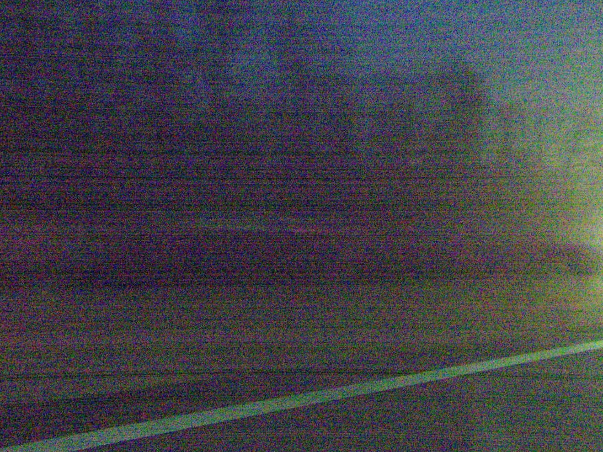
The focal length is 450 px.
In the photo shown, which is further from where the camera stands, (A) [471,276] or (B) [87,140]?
(B) [87,140]

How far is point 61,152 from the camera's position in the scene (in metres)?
33.8

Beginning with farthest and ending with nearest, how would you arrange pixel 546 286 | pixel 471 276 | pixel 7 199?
pixel 7 199, pixel 546 286, pixel 471 276

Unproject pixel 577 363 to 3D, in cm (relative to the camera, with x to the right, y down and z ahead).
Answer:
(362, 174, 591)

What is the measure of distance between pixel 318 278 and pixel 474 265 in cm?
394

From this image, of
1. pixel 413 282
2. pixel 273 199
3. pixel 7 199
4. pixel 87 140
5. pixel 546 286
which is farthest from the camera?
pixel 273 199

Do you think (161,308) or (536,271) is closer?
(161,308)

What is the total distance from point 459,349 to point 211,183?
38.9 metres

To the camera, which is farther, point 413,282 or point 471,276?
point 471,276

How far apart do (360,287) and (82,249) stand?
12.3 feet

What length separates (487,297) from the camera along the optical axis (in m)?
7.81

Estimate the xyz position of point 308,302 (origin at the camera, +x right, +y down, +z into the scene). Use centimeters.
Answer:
(9, 95, 580)

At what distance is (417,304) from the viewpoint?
684cm

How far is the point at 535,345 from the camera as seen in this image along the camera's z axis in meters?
6.77

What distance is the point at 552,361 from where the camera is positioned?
593 centimetres

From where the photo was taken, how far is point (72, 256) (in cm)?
587

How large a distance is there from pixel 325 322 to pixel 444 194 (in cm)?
6917

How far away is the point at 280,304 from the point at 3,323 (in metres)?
2.88

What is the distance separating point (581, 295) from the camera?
950 centimetres

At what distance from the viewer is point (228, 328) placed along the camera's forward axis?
5.16 meters

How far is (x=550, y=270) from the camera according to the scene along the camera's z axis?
9.32 meters

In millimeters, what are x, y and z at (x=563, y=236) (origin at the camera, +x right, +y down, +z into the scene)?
(7170, 292, 12408)

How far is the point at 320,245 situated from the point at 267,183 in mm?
41279
